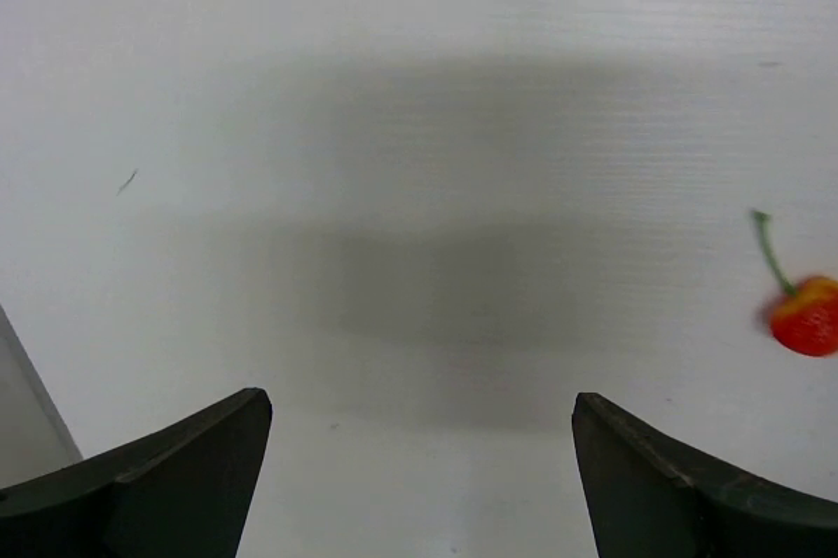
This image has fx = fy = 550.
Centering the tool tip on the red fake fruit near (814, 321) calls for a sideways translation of 13.2 cm right.
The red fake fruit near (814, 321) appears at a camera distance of 18.4 cm.
